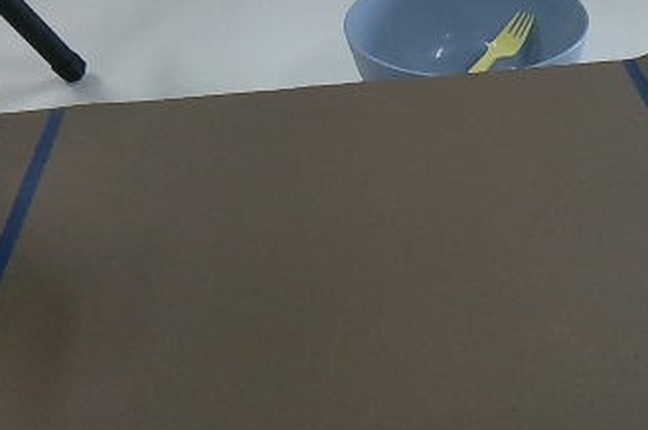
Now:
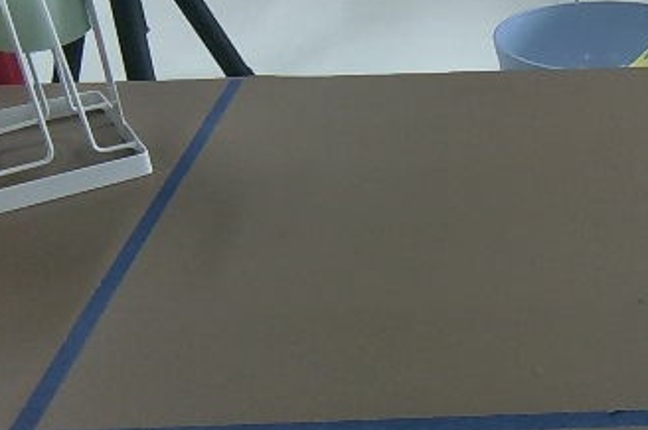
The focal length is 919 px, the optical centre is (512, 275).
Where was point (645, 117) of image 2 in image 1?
[510, 145]
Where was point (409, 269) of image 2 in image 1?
[269, 383]
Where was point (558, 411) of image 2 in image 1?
out of view
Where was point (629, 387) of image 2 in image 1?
out of view
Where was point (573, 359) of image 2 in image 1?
out of view
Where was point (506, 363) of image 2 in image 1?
out of view
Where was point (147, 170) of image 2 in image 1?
out of view
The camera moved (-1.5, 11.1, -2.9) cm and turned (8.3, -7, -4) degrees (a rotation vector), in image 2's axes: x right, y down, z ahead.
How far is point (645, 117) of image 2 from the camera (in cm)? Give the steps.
In image 1: (510, 145)
Lens distortion: small
Without the rotation = (510, 145) rotated by (-8.3, 7, 4) degrees = (627, 283)
Parallax in y = 283 - 117 = 166 px
Pixels from centre = 283 - 275 = 8 px
Depth = (focal length * move down - pixels from centre * move ahead) / parallax = (919 * 11.1 - 8 * (-2.9)) / 166 = (10200.9 - (-23.2)) / 166 = 10224.1 / 166 = 61.6 cm
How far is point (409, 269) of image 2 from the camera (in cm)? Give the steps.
In image 1: (269, 383)
Lens distortion: small
Without the rotation = (269, 383) rotated by (-8.3, 7, 4) degrees = (370, 503)
Parallax in y = 503 - 269 = 234 px
Pixels from centre = 503 - 275 = 228 px
Depth = (focal length * move down - pixels from centre * move ahead) / parallax = (919 * 11.1 - 228 * (-2.9)) / 234 = (10200.9 - (-661.2)) / 234 = 10862.1 / 234 = 46.4 cm
